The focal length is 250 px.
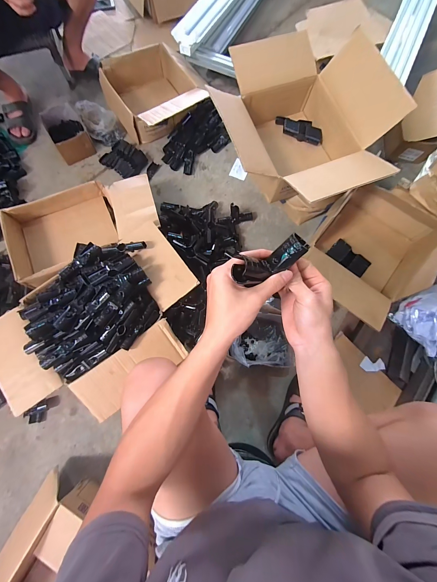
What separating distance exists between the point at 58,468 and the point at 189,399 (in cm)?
65.6

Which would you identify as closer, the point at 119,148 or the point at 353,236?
the point at 353,236

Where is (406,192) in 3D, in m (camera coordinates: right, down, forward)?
(0.590, -0.312, 0.799)

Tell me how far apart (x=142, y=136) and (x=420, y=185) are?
3.293ft

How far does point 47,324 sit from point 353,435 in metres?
0.669

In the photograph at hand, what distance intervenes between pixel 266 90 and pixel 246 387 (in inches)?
36.77

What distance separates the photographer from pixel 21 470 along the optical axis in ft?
2.244

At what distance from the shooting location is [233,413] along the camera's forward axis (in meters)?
0.761

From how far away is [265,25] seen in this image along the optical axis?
125.3 centimetres

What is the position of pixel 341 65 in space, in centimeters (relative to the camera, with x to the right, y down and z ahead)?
(35.3, -65.4, 71.5)

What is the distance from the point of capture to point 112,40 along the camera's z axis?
1163 mm

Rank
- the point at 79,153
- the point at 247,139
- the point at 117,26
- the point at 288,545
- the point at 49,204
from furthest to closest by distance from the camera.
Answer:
1. the point at 117,26
2. the point at 79,153
3. the point at 49,204
4. the point at 247,139
5. the point at 288,545

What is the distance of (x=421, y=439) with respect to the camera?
0.403 m

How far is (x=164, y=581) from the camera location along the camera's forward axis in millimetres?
240

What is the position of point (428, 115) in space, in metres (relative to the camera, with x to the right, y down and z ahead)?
(0.818, -0.689, 0.987)

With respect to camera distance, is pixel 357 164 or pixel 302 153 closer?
pixel 357 164

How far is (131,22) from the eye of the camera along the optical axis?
120.0cm

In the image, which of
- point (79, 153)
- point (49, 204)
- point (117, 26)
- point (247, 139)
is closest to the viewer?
point (247, 139)

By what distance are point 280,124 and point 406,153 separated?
54.4 cm

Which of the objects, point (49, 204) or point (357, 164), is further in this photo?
point (49, 204)

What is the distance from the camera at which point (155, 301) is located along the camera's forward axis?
70.2 cm

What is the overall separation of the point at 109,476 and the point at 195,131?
1099mm

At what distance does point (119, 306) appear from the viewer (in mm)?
629
